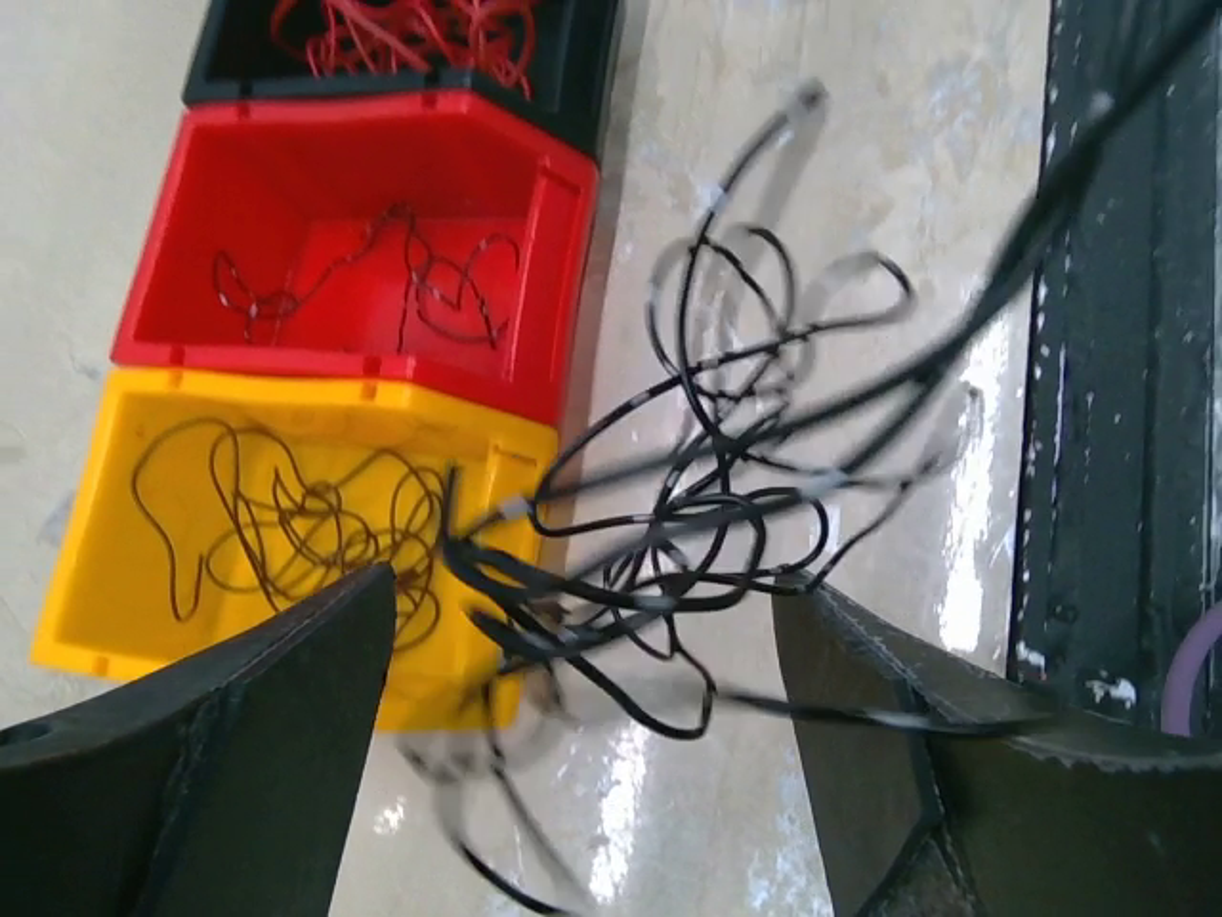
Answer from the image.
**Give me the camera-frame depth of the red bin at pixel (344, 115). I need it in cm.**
30.4

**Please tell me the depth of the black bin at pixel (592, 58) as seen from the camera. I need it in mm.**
334

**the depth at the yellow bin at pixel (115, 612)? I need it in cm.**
29.6

